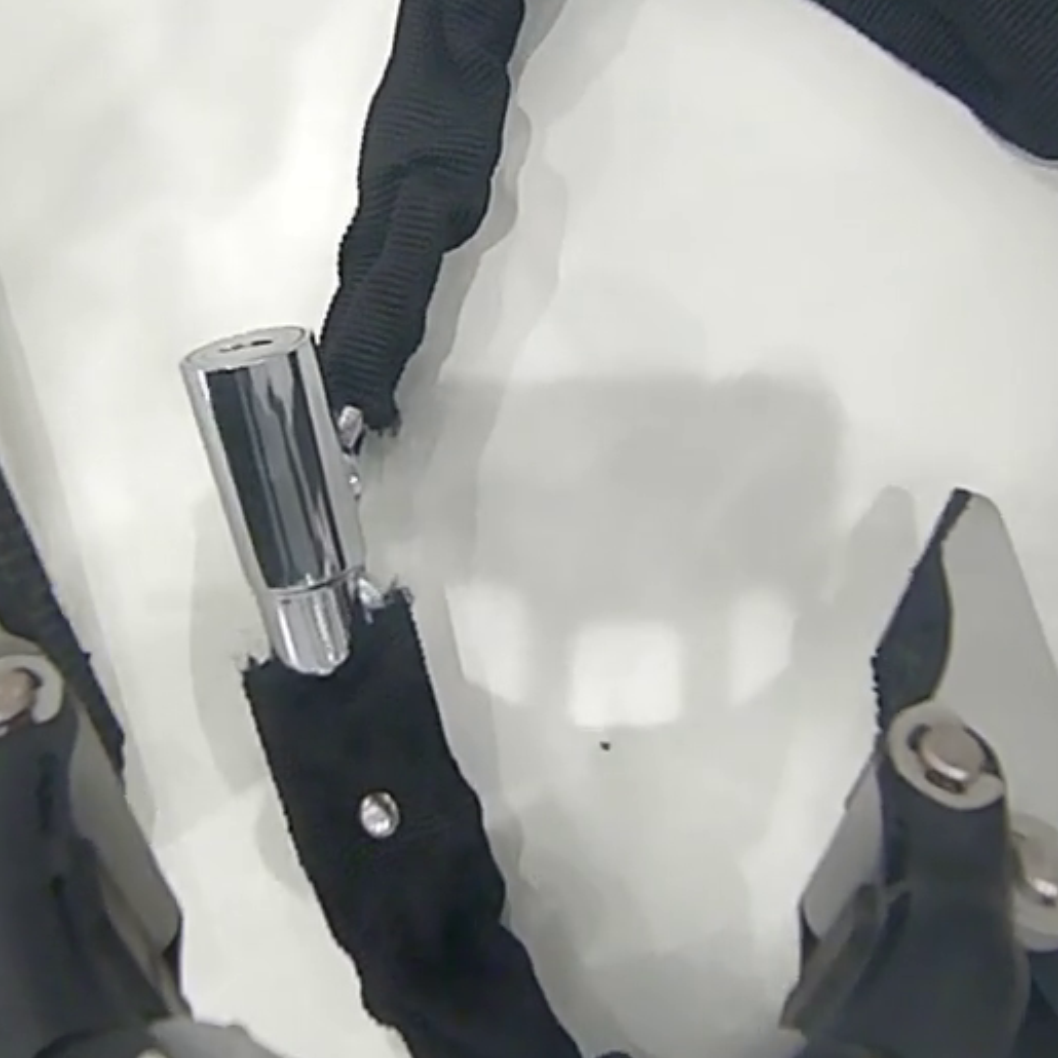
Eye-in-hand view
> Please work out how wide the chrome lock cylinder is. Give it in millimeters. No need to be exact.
18 mm or so.
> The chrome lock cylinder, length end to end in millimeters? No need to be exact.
It's 48 mm long.
